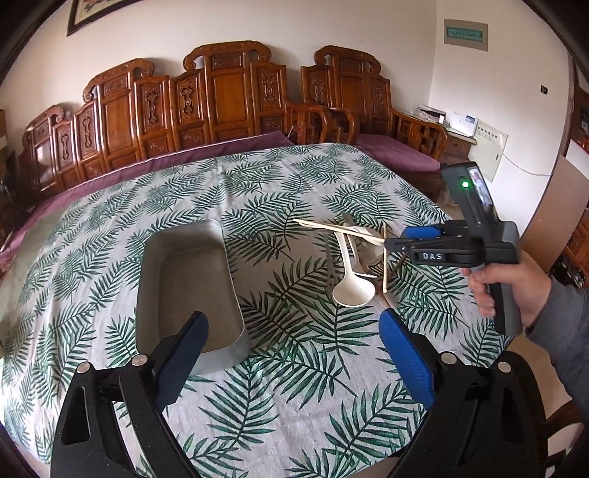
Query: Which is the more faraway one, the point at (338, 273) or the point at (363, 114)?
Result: the point at (363, 114)
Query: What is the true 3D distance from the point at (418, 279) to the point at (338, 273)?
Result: about 0.133 m
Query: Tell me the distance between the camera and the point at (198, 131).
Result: about 1.099 m
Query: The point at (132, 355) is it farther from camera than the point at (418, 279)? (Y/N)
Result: N
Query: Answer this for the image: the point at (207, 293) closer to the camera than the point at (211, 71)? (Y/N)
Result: Y
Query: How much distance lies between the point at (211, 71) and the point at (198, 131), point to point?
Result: about 0.381 m
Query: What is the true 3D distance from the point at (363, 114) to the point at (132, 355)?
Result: about 1.709 m
